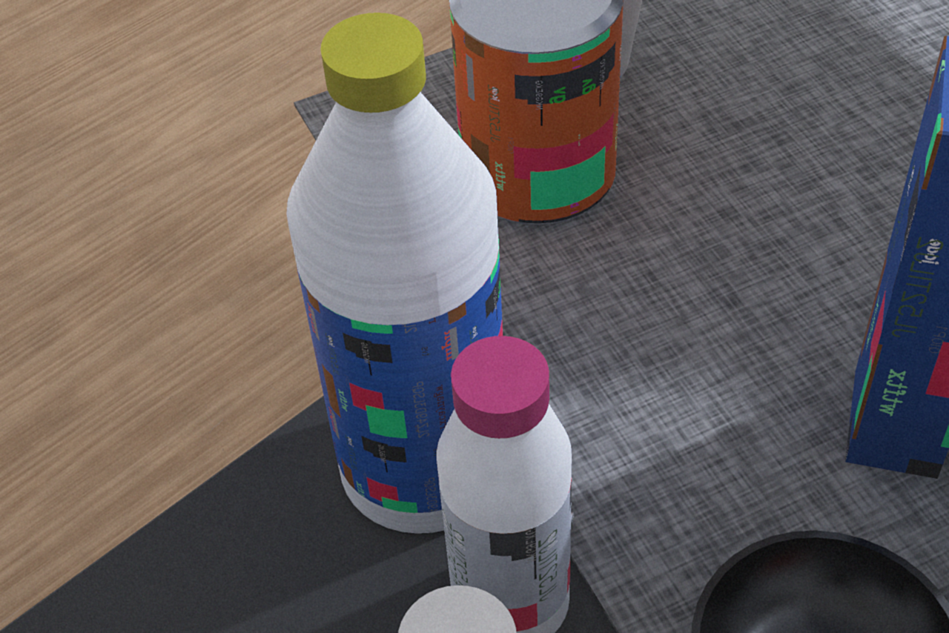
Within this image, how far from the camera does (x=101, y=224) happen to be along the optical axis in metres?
1.56

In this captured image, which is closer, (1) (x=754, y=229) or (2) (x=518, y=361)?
(2) (x=518, y=361)

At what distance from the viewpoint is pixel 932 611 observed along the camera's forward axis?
1.665 feet

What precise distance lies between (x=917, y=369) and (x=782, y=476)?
0.08 meters

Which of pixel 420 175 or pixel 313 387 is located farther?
pixel 313 387

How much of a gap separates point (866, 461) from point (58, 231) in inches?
46.30

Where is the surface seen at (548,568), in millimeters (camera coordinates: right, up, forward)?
(25, -87, 490)

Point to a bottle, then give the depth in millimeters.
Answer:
(391,267), 441 millimeters

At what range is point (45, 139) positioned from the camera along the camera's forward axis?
1.66 metres

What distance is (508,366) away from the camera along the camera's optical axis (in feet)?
1.43

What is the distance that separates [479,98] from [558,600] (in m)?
0.22

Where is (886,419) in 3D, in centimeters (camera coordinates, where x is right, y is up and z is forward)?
(15.8, -3.9, 54.3)

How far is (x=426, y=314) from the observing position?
18.04 inches

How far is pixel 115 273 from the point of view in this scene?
1.51m

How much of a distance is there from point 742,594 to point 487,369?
0.507 ft

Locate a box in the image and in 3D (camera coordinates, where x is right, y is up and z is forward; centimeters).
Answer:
[910,316], at (15.3, 0.0, 49.7)

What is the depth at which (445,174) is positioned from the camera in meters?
0.44

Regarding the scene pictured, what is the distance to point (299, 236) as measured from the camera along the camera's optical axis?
45.3 cm

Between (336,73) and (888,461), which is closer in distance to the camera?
(336,73)
